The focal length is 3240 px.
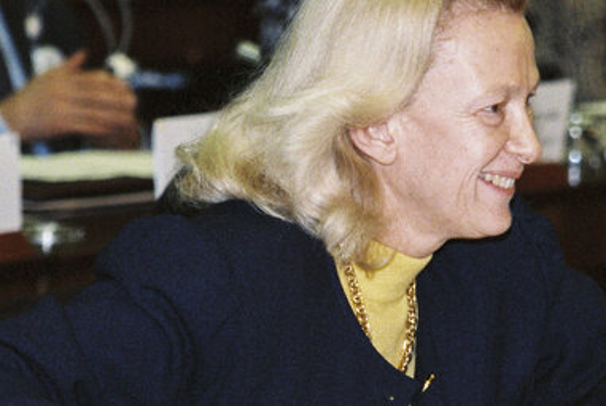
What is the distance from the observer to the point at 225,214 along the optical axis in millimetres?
3209

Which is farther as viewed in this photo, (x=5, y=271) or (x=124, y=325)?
(x=5, y=271)

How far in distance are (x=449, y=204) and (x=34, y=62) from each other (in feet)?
12.3

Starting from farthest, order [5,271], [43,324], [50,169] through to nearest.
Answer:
[50,169]
[5,271]
[43,324]

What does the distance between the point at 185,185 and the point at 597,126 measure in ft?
11.8

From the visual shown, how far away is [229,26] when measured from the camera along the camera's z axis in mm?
9242

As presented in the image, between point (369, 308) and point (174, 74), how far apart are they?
419 cm

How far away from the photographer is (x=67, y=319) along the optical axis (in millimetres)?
2968

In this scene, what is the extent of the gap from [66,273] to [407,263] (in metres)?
1.55

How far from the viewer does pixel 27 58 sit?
6.87m

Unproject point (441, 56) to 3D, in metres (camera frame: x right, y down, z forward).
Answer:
(0.13, -0.14, 3.13)

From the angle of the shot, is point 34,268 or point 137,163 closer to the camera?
point 34,268

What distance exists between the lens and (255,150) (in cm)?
323

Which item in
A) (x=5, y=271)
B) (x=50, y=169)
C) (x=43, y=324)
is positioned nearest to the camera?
(x=43, y=324)

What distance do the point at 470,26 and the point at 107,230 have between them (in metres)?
1.98

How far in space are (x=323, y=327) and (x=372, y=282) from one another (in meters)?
0.11

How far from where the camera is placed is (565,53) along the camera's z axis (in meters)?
7.65

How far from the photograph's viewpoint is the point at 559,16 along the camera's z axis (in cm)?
762

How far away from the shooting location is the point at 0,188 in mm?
4841

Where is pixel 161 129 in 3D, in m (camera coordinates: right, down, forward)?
(-0.21, -0.11, 4.87)

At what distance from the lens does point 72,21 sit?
23.6 ft

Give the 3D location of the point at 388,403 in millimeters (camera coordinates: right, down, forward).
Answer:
(84, 197, 3186)

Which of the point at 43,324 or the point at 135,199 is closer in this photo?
the point at 43,324
